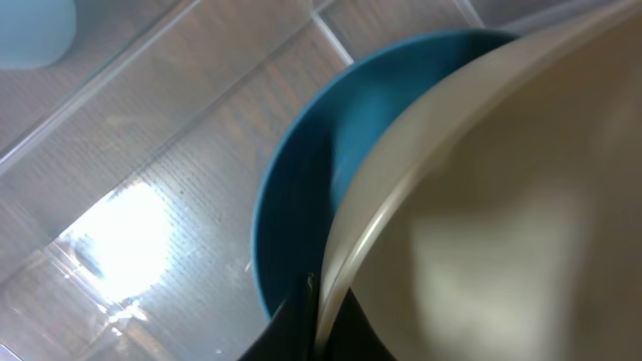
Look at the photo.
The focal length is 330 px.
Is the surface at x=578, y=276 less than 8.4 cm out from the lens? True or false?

false

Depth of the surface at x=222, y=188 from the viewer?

19.7 cm

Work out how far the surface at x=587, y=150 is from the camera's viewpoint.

12.0 cm

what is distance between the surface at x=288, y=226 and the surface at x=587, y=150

13.0 cm

